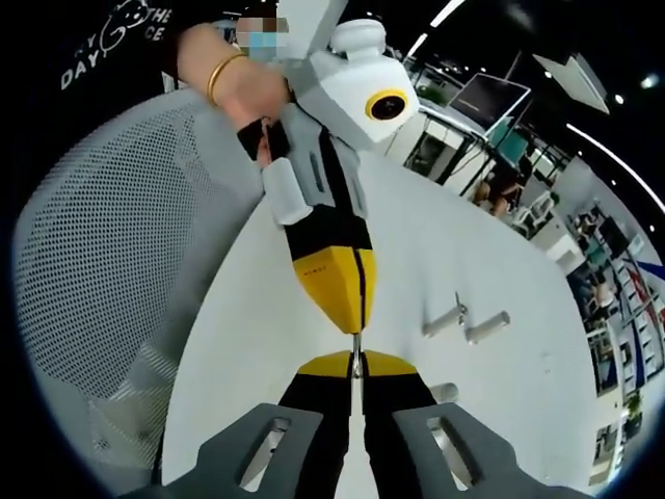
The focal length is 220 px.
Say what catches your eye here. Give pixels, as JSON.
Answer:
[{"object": "thin cotter pin", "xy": [355, 357]}]

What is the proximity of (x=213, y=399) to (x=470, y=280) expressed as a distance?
380 millimetres

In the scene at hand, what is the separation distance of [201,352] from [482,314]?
365 millimetres

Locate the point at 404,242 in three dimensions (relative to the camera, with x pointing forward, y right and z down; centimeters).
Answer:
(32.2, 8.8, -1.6)

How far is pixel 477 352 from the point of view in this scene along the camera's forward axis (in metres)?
0.237

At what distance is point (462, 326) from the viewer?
0.257 m

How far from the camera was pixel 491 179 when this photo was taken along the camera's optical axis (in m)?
1.837

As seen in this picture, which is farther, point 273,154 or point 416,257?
point 416,257

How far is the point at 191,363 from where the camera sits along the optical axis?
5.30 inches

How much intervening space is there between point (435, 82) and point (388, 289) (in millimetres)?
4374

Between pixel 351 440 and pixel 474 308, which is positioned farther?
pixel 474 308

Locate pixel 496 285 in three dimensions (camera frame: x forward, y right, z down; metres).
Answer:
(0.346, 0.285, 0.061)

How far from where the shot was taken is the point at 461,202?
0.519 meters

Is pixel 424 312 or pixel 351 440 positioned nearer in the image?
pixel 351 440

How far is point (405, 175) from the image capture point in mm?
485

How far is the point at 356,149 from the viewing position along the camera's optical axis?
0.513ft

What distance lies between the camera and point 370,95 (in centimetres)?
10.2

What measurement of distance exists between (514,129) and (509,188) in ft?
2.457
